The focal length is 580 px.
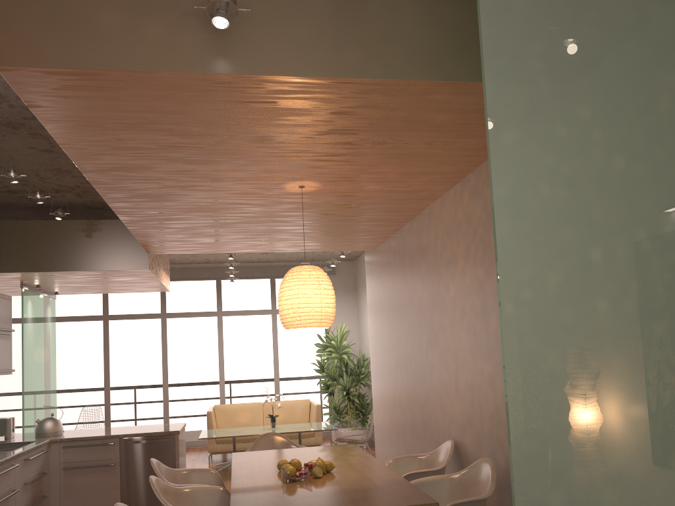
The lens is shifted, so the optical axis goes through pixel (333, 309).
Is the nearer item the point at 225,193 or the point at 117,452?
the point at 225,193

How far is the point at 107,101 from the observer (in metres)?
2.70

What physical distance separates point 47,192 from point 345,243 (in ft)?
10.4

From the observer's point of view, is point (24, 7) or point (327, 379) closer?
point (24, 7)

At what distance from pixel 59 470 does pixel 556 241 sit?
5.39 meters

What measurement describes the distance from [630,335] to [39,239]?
631 centimetres

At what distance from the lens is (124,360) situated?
10.6 m

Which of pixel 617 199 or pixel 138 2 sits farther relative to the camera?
pixel 138 2

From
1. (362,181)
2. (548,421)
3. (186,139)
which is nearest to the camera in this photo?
(548,421)

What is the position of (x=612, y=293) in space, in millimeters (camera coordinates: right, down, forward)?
(744, -43, 1548)

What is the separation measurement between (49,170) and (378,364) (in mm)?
4020

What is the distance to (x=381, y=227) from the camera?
572 centimetres

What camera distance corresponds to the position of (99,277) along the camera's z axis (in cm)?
693

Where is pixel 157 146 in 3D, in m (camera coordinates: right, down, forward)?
(-0.99, -0.92, 3.30)

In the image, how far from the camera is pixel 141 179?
3.87 m

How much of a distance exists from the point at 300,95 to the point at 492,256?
172 cm

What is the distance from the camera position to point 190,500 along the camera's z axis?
12.9 ft

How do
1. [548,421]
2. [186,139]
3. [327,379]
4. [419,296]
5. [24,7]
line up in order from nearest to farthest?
[548,421] < [24,7] < [186,139] < [419,296] < [327,379]

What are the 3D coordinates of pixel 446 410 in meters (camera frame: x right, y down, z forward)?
(0.92, 0.82, 4.71)

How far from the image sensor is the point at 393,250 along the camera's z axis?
20.0 feet

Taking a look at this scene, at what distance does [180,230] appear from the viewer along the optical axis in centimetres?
541

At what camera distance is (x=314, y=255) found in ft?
34.8

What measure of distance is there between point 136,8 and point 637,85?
78.3 inches
